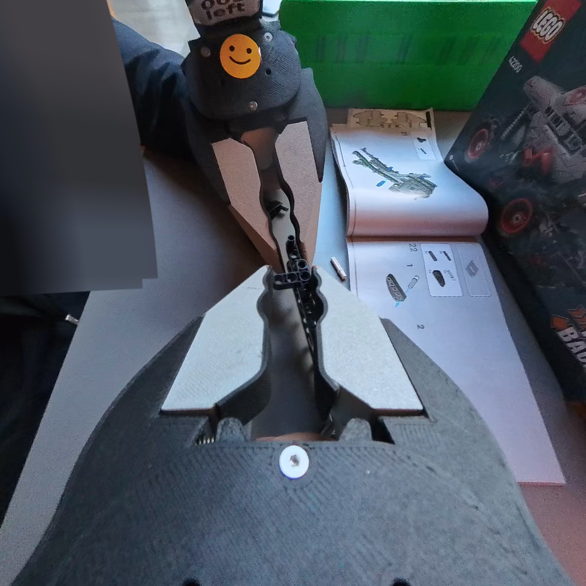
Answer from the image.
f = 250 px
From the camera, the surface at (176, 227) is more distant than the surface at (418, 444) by 19.7cm.
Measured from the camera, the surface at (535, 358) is 19.3cm away.
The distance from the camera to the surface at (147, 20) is 205.9cm.
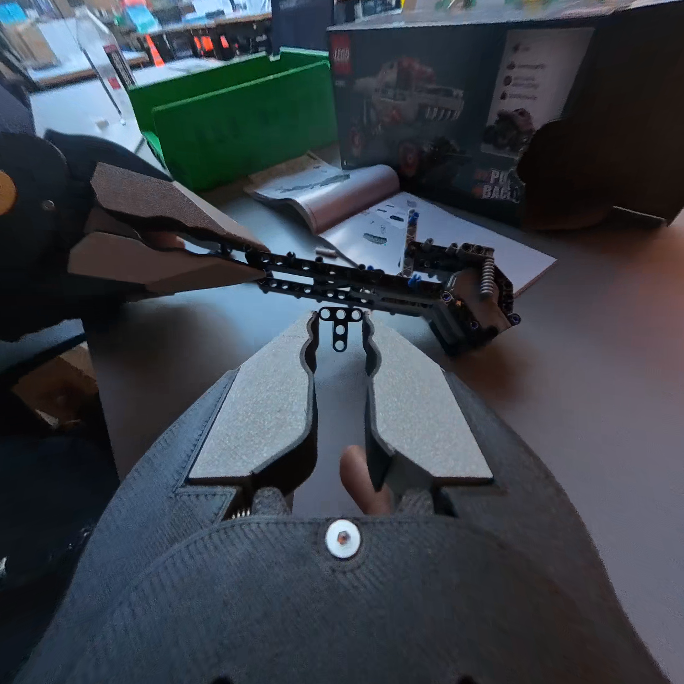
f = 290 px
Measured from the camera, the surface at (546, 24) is 19.3cm away.
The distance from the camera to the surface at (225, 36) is 349.2cm.
